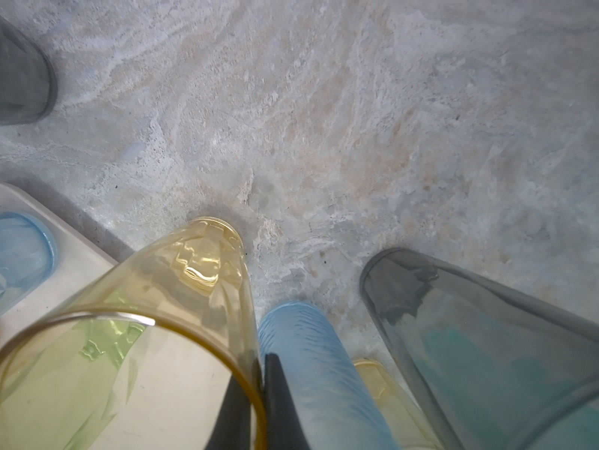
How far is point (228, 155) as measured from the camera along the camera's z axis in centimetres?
18.6

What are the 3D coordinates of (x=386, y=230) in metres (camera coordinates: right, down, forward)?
(0.069, 0.005, 0.223)

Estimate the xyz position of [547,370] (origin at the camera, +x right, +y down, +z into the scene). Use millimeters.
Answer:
(77, 43, 93)

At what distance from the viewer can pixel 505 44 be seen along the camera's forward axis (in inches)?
8.10

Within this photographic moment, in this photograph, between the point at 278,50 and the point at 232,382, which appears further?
the point at 278,50

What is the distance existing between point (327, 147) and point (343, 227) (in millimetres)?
61

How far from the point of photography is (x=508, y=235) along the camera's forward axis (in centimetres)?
24.3

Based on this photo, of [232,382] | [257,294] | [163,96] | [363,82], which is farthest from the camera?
[257,294]

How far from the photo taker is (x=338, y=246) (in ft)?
0.717

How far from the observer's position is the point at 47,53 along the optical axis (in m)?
0.149

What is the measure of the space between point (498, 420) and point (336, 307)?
0.142 metres

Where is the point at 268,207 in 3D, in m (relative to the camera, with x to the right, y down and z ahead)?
(-0.026, -0.013, 0.201)

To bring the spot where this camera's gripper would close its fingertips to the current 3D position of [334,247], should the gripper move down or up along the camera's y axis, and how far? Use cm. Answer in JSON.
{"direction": "up", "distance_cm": 3.3}

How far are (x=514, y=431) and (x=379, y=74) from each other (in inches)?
7.54

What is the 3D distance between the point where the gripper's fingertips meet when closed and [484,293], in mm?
108

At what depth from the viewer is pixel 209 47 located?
16.8cm

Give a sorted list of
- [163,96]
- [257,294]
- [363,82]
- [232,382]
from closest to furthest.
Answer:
[232,382]
[163,96]
[363,82]
[257,294]

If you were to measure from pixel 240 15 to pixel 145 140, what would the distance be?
10.5 cm

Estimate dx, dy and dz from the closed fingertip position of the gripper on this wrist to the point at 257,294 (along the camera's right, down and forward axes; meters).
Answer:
(-0.023, 0.005, 0.121)

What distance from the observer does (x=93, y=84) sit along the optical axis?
0.159 metres

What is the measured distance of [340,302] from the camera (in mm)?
231

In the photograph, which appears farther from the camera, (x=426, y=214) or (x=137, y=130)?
(x=426, y=214)

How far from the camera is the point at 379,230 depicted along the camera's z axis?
0.222 metres

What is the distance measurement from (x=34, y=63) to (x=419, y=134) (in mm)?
267

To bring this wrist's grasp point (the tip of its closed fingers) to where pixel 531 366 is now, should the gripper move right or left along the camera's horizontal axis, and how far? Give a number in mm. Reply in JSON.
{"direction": "right", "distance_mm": 90}

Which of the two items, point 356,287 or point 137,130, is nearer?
point 137,130

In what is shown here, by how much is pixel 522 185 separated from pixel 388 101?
0.130 m
